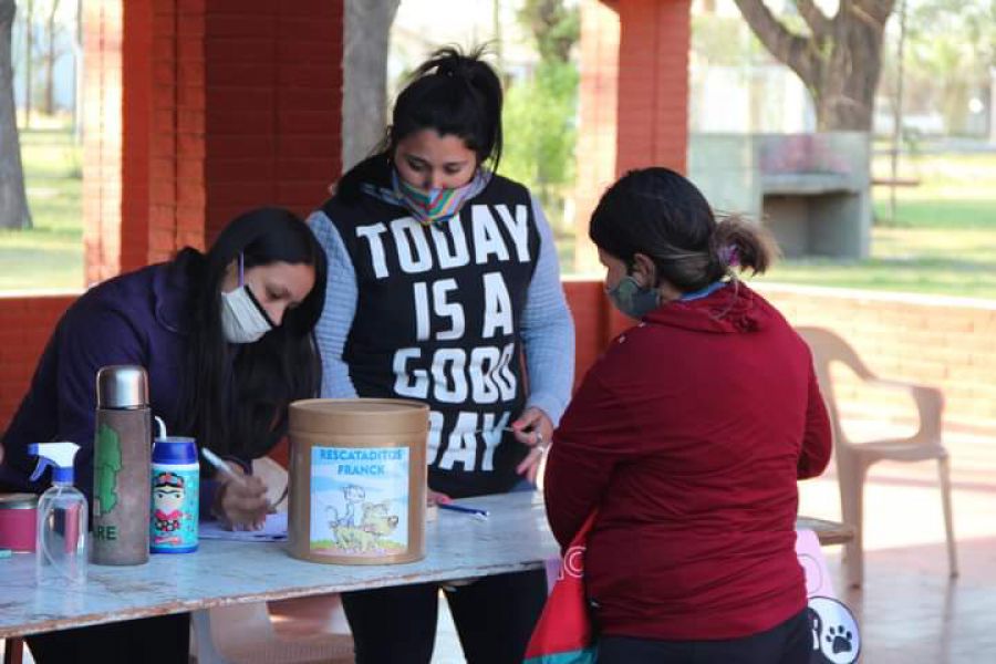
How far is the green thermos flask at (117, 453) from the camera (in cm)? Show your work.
Edges: (124, 364), (119, 565)
True span across the view ~ 30.7 cm
Span in the image = sqrt((124 - 119)**2 + (565 - 364)**2) = 201 px
Focal length ~ 2650 px
Depth = focal length * true span / span in the image = 2650 * 30.7 / 201 = 404.8 cm
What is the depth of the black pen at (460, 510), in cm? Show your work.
Edges: (437, 504), (489, 514)
True span across the view ~ 9.7 cm
Span in the image = sqrt((489 - 437)**2 + (514 - 504)**2) = 53 px
Depth = focal length * true span / span in the image = 2650 * 9.7 / 53 = 485.0 cm
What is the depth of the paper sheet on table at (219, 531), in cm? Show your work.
Edges: (199, 536), (287, 525)
True span across the view ~ 15.0 cm
Span in the image = sqrt((287 - 199)**2 + (536 - 525)**2) = 89 px
Depth = focal length * true span / span in the image = 2650 * 15.0 / 89 = 446.6 cm
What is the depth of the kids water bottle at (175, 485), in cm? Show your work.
Edges: (159, 418), (156, 553)
True span across the view ~ 21.5 cm
Span in the image = sqrt((159 - 156)**2 + (553 - 418)**2) = 135 px
Depth = focal length * true span / span in the image = 2650 * 21.5 / 135 = 422.0 cm
